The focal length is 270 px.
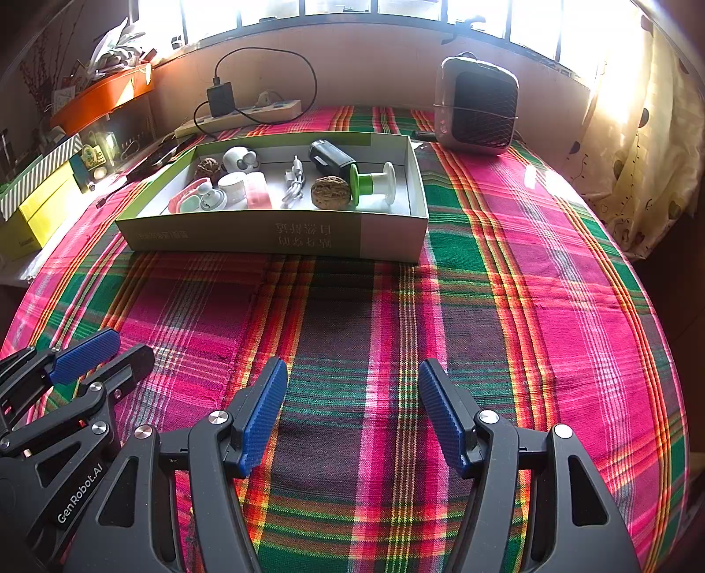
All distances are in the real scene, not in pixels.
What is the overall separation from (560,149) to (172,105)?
0.957 m

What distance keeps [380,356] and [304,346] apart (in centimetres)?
3.8

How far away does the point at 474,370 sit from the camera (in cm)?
12.3

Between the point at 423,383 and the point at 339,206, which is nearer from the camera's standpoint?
the point at 423,383

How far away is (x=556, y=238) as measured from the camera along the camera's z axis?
0.193 meters

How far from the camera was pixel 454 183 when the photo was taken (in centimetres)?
24.1

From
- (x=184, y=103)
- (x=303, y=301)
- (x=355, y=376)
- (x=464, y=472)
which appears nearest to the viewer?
(x=464, y=472)

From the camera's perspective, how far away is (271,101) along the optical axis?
40.3 centimetres

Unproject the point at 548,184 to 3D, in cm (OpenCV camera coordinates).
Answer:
(26.7, -15.1, 27.1)

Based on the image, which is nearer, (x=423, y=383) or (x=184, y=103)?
(x=423, y=383)

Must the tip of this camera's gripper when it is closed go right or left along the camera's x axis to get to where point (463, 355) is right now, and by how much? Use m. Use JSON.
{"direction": "right", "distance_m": 0.057}

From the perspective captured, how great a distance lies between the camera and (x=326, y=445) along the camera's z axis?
103 mm

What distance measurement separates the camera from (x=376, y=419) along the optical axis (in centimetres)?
11.0

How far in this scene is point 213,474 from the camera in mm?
50

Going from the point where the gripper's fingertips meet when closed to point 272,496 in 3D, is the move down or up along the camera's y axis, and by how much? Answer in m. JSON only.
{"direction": "down", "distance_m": 0.047}

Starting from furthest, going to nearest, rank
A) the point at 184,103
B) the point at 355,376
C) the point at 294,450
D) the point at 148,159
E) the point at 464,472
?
1. the point at 184,103
2. the point at 148,159
3. the point at 355,376
4. the point at 294,450
5. the point at 464,472

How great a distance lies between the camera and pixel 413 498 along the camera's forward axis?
0.284ft

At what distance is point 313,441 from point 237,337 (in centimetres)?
6.8

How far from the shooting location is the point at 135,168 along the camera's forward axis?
296 millimetres

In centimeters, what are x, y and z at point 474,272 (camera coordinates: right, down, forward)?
(8.1, -1.5, 16.4)

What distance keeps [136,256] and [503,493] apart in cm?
27.1

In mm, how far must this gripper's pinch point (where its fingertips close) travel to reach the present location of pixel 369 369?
9

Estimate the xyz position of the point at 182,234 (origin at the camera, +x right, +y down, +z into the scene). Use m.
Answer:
(-0.120, -0.044, 0.163)

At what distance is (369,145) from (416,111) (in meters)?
0.326

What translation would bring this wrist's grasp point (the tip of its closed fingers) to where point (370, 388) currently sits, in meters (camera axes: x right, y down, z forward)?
(0.008, 0.006, -0.010)

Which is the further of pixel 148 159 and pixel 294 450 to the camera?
pixel 148 159

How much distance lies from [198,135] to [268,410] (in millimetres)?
526
